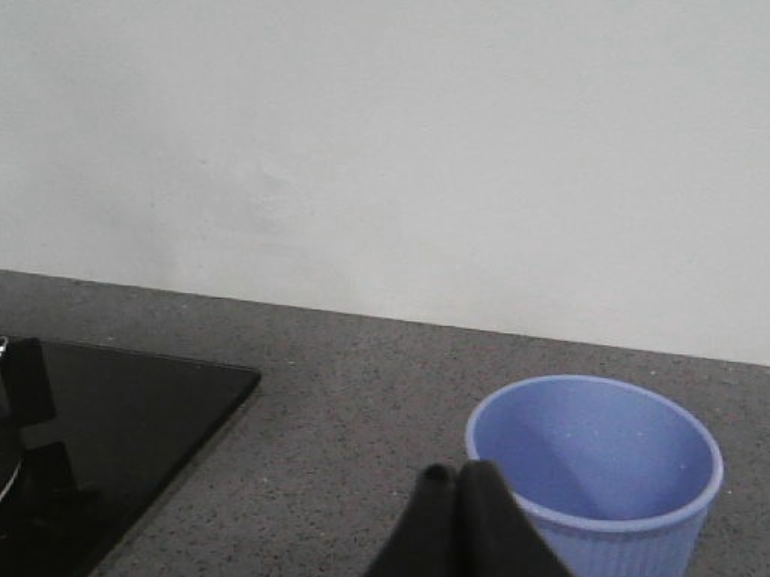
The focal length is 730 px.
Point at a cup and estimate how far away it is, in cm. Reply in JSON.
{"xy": [613, 471], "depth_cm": 27.3}
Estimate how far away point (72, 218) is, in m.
0.571
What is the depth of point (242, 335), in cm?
52.4
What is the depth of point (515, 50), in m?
0.453
